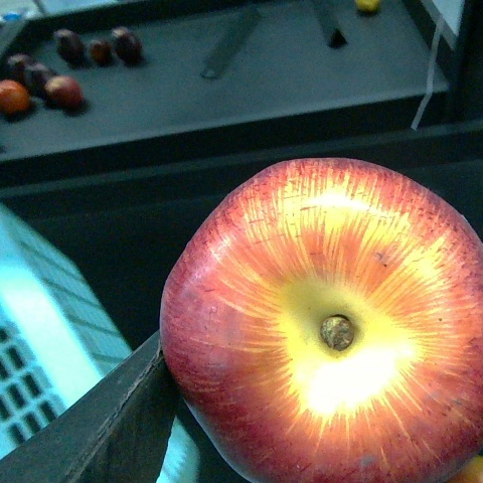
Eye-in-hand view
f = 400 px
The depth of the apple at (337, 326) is 7.3 centimeters.
